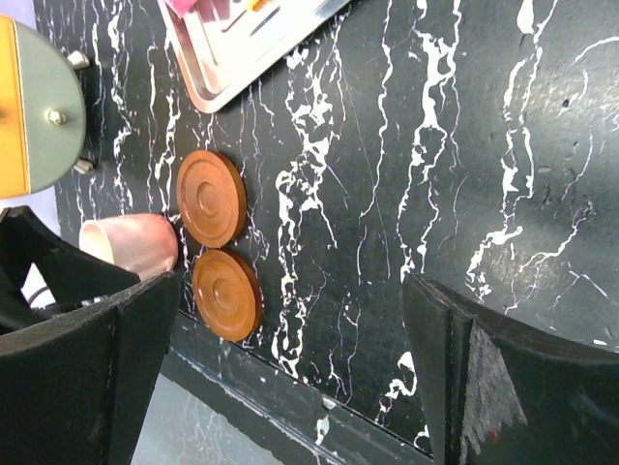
Input: To get the pink cup near 136,242 centred in the shot as soon as possible, should the camera turn left or right?
Output: Left.
Input: To push the pink cup near 136,242 off the nearer of the photo's left and right edges, which side of it do I poke, left or right?
Output: Right.
